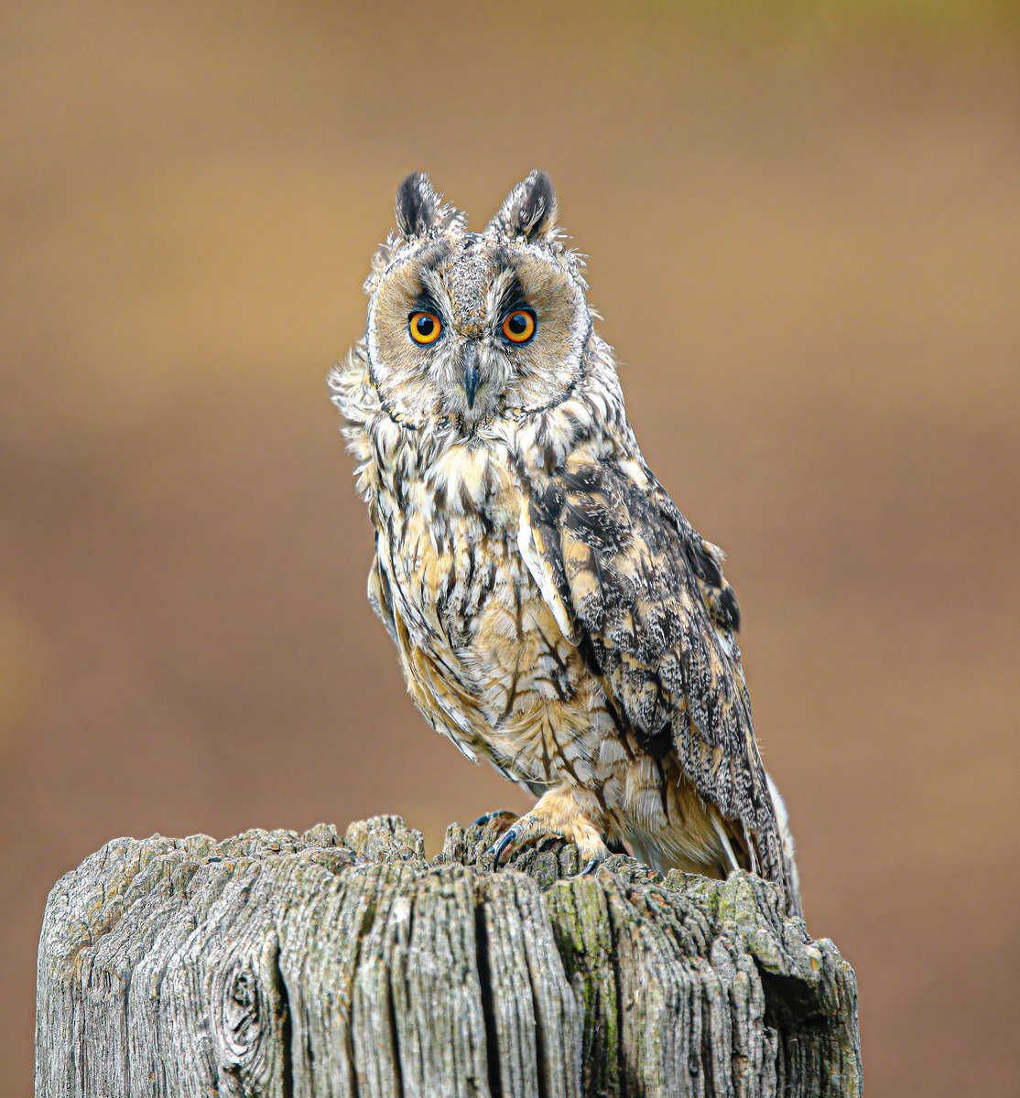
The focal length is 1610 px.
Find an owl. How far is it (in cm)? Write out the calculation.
Pixel: (548, 550)
Endpoints: (400, 188), (680, 868)
Size in the image = sqrt((680 - 400)**2 + (868 - 188)**2) = 735 px
True size ~ 30.0 cm
Depth = focal length * true size / size in the image = 1610 * 30.0 / 735 = 65.7 cm
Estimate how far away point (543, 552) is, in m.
0.63
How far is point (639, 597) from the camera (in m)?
0.64
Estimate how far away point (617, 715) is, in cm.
65.4
